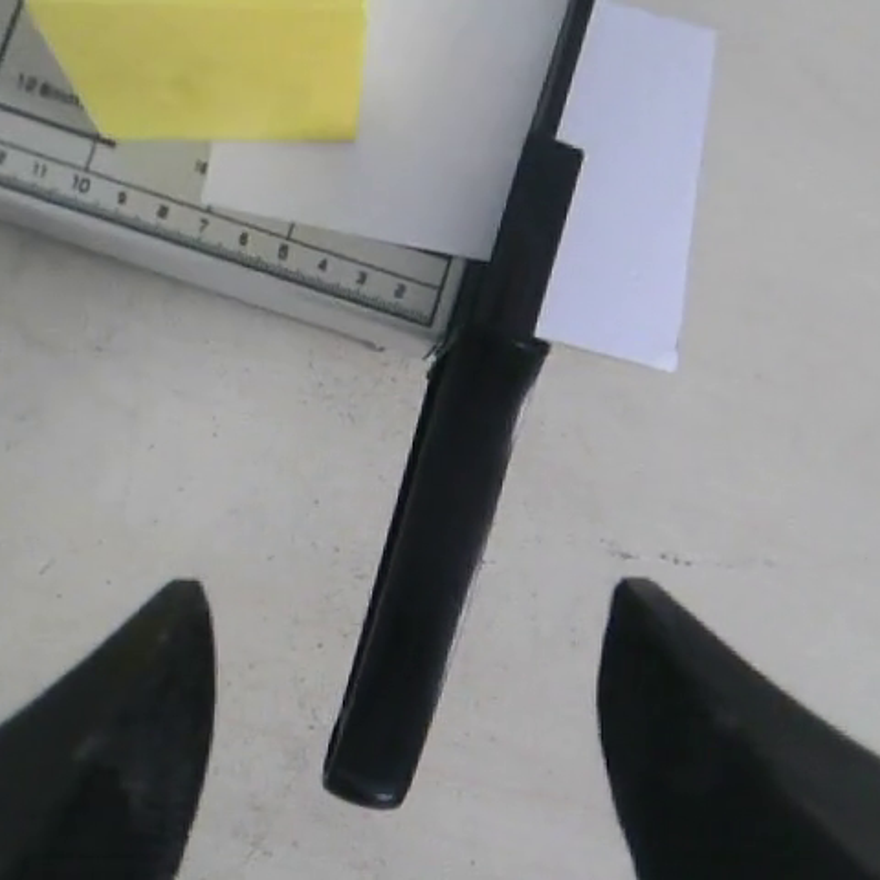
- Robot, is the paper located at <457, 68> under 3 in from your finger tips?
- no
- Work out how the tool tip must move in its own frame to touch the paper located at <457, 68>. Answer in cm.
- 1.3 cm to the right, then 7.1 cm up, then 14.3 cm forward
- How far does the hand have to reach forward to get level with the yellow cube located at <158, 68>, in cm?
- 9.7 cm
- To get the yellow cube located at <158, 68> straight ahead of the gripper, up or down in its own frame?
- up
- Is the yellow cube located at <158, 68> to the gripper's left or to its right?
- left
